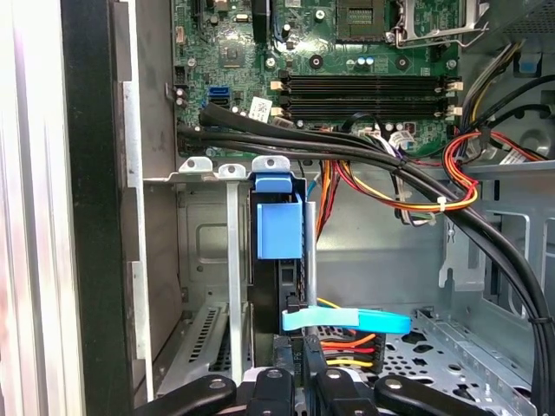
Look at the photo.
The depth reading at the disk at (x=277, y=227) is 6 inches.
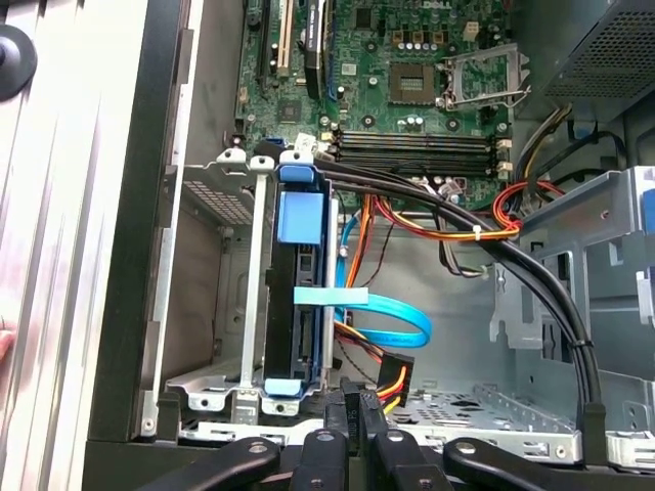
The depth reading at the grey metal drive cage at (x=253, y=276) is 8 inches.
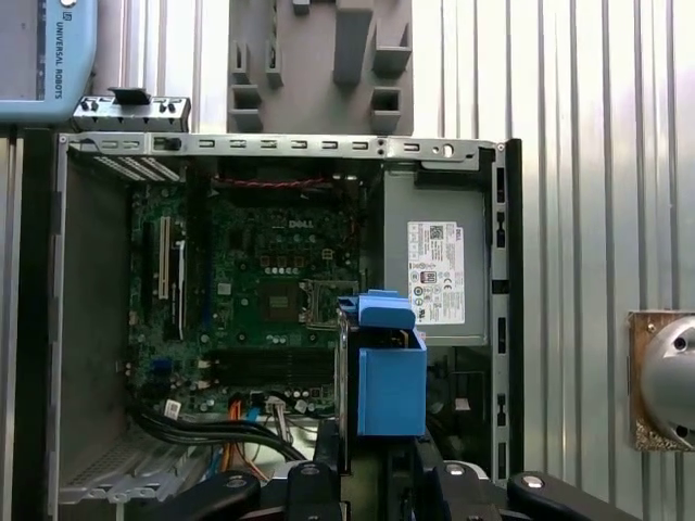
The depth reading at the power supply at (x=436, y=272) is 13 inches.
